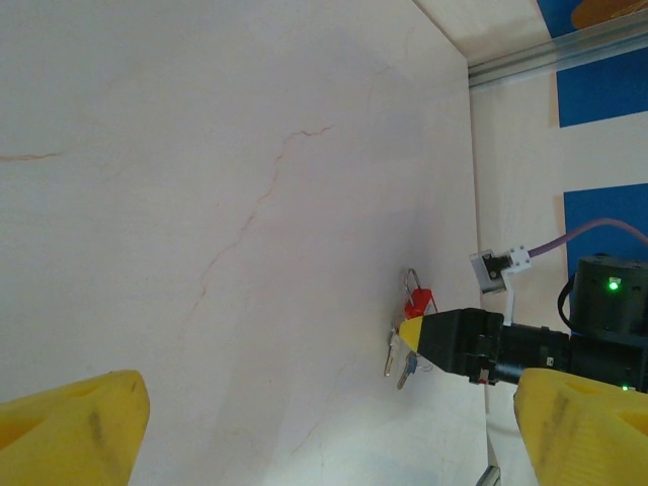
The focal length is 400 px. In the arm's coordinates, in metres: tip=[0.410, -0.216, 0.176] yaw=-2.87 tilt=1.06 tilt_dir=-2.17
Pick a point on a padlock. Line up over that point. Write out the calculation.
Padlock: at (421, 304)
Going straight down, the gripper lands at: (65, 347)
Offset right in the picture ≈ 0.358 m
Offset up in the picture ≈ 0.017 m
Picture right, in the arm's axes = (cos(yaw), sin(yaw)) = (cos(-2.87), sin(-2.87)) = (-0.963, -0.268)
Picture up, in the arm's axes = (-sin(yaw), cos(yaw)) = (0.268, -0.963)
Move = offset right × picture right + offset up × picture up = 0.358 × (-0.963, -0.268) + 0.017 × (0.268, -0.963) = (-0.340, -0.112) m
Target = tip + move = (0.410, -0.216) + (-0.340, -0.112) = (0.070, -0.328) m
Distance to move = √((-0.340)² + (-0.112)²) = 0.358 m
Lined up to begin with (within 0.02 m)? 0.358 ≥ 0.02, so no
